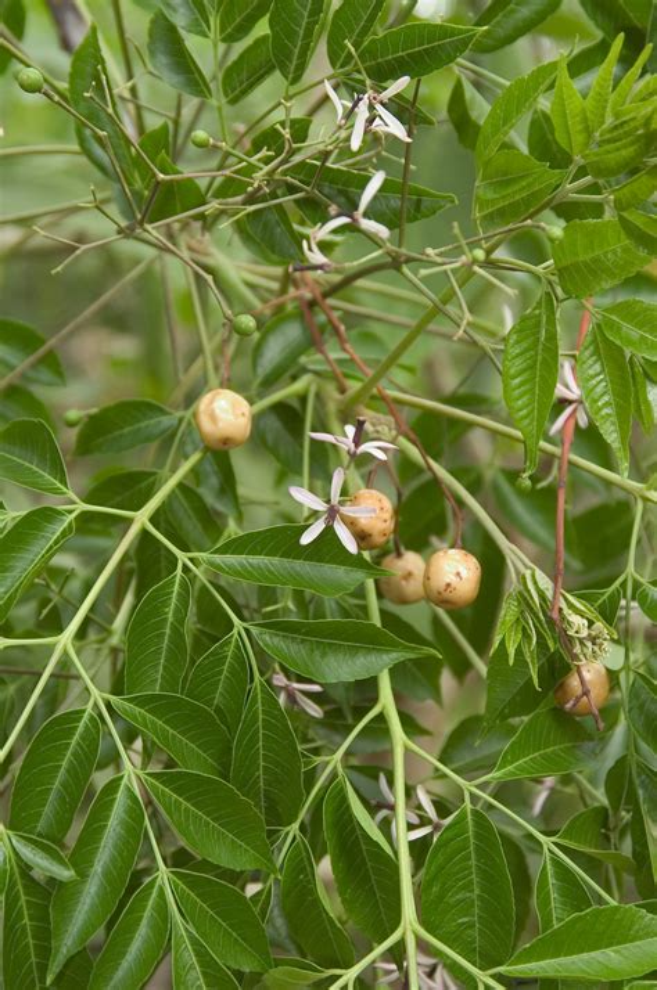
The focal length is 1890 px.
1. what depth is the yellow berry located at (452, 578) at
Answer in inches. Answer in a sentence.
From the viewpoint of this photo, the yellow berry located at (452, 578) is 17.6 in away.
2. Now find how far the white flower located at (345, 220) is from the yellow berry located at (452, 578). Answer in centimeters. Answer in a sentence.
A string stretched from the yellow berry located at (452, 578) to the white flower located at (345, 220) would measure 8.7 cm.
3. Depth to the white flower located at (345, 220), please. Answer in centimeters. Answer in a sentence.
The white flower located at (345, 220) is at a depth of 43.3 cm.
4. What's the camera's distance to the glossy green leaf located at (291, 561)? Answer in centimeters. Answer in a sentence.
The z-distance from the camera to the glossy green leaf located at (291, 561) is 42.1 cm.
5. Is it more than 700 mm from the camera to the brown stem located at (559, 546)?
No.
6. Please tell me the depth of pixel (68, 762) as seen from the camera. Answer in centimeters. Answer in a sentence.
The estimated depth of pixel (68, 762) from the camera is 40.9 cm.
